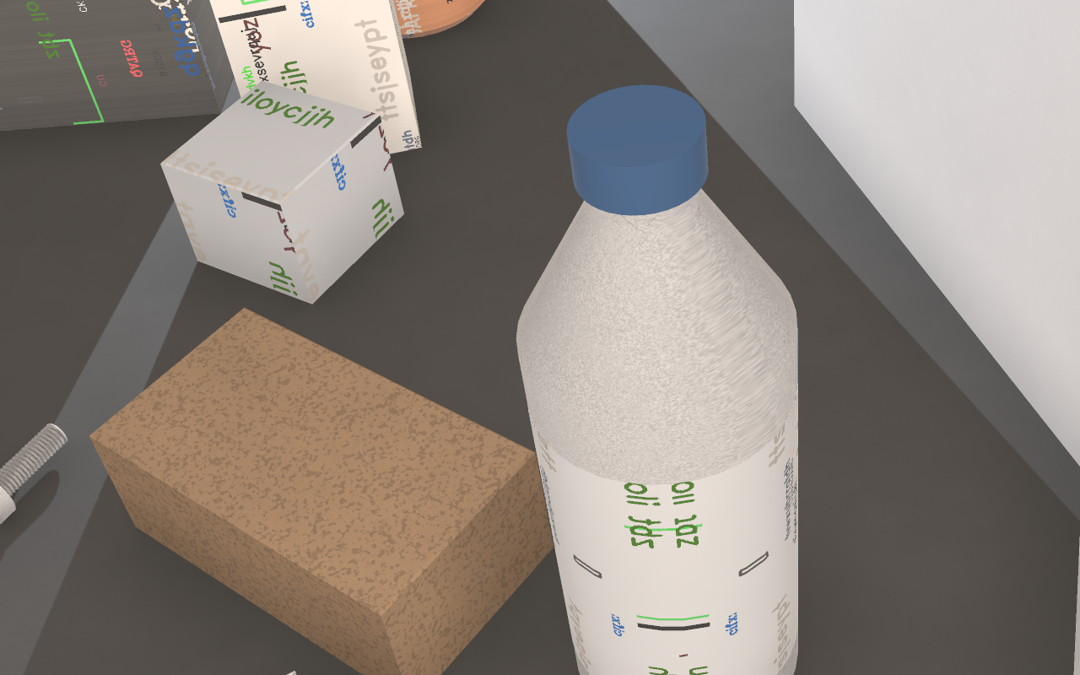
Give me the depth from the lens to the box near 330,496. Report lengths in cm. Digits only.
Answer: 43.8
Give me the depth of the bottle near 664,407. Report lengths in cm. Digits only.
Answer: 32.1
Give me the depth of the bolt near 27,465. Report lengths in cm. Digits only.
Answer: 51.8
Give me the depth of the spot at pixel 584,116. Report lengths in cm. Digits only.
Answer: 31.1
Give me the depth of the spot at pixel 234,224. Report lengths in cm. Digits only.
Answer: 57.3
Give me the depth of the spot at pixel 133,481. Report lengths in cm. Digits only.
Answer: 47.2
